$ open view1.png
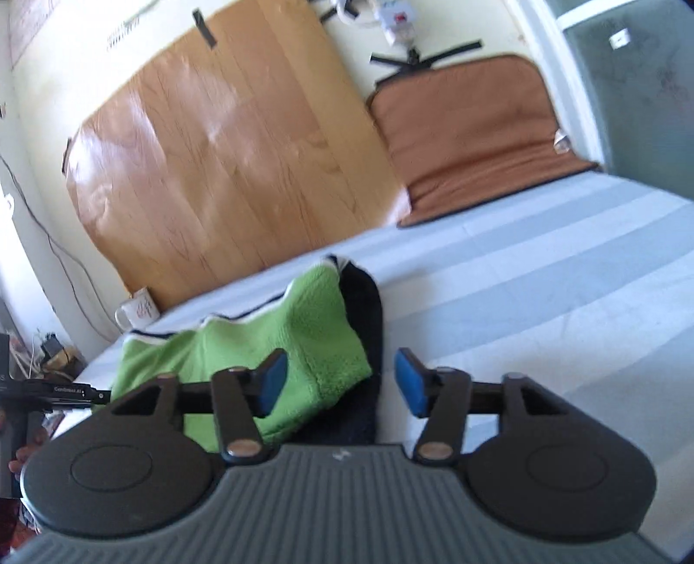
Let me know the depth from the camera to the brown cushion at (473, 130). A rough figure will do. Approximately 0.46 m
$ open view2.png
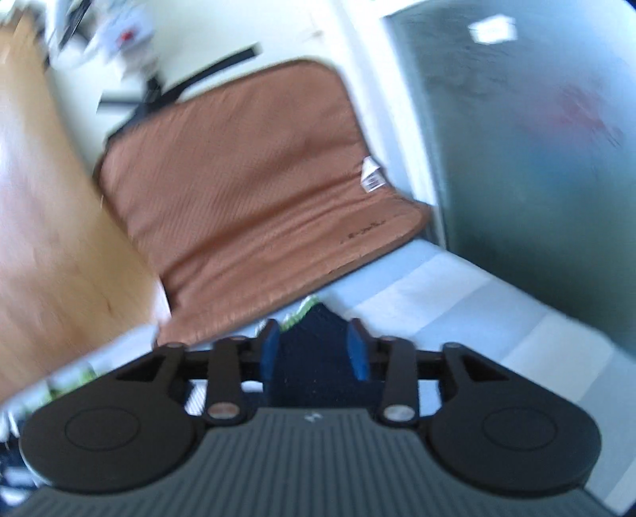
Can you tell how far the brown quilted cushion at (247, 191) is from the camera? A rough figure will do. Approximately 0.36 m
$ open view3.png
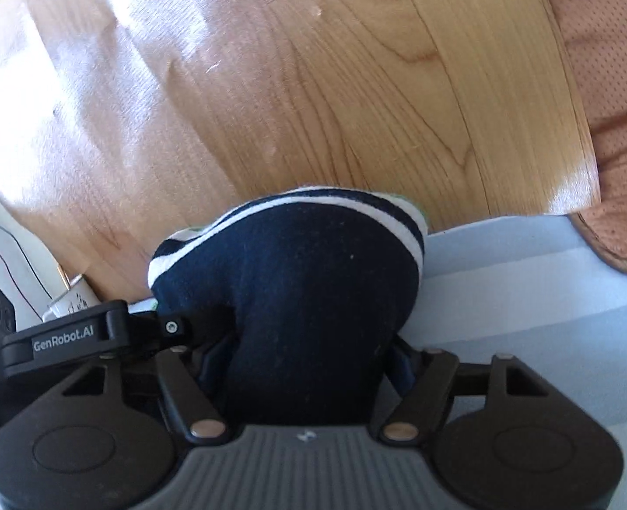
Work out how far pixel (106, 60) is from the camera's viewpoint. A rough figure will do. Approximately 0.21 m
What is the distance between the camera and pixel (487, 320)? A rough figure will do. Approximately 0.11 m
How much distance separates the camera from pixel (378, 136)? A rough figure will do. Approximately 0.20 m
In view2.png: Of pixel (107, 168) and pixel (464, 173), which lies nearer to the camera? Pixel (107, 168)
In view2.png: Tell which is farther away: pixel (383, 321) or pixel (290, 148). Pixel (290, 148)
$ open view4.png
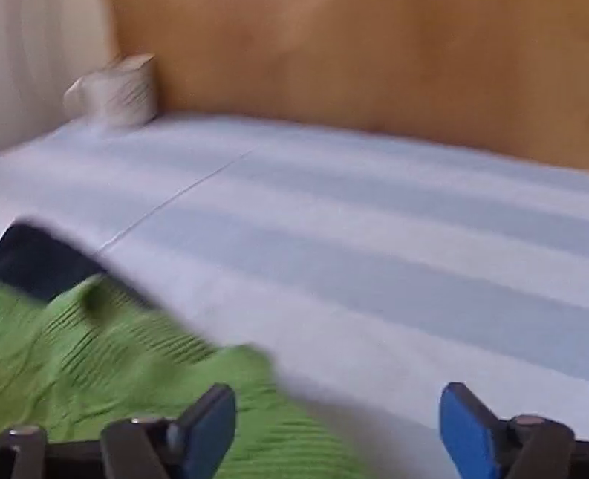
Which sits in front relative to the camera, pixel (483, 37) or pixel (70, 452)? Pixel (70, 452)
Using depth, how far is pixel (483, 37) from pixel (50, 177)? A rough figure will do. Approximately 0.52 m
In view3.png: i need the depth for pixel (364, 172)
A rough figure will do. Approximately 0.22 m
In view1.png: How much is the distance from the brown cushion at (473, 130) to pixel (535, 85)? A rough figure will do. Approximately 0.16 m
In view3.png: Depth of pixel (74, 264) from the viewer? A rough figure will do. Approximately 0.40 m
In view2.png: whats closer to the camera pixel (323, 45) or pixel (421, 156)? Pixel (323, 45)
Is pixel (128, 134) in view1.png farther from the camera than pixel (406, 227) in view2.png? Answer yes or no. Yes
